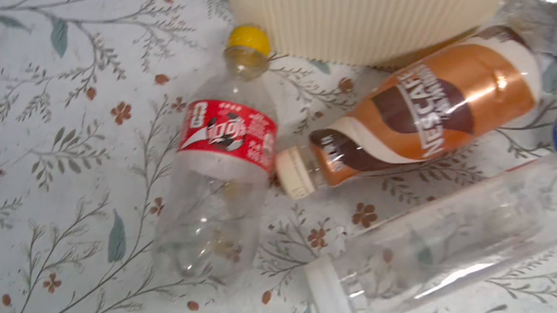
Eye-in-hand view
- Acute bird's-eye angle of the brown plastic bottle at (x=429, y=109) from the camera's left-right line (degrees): 21
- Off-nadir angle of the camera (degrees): 19
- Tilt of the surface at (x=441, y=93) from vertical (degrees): 78
